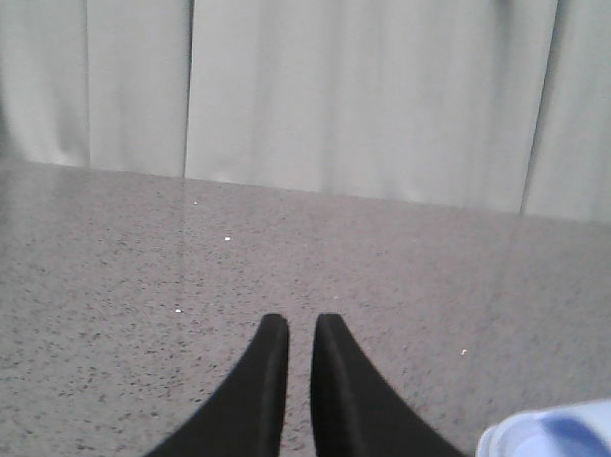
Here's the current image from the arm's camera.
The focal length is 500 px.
> Need the closer of the slipper near (556, 447) and the surface at (206, 25) to the camera.
the slipper near (556, 447)
> Need the closer of the surface at (481, 454) and the surface at (1, 152) to the camera.
the surface at (481, 454)
> Need the closer of the surface at (370, 453) and the surface at (368, 270) to the camera.
the surface at (370, 453)
> Need the closer of the surface at (480, 13) and the surface at (228, 273) to the camera.
the surface at (228, 273)
> How far are the slipper near (556, 447) and the surface at (480, 13) from each other?
about 0.498 meters
> Please estimate how far the surface at (368, 270) lies from the surface at (1, 152).
about 0.502 meters
> How far are the surface at (481, 454) and the surface at (206, 25) from each other?
about 0.519 meters
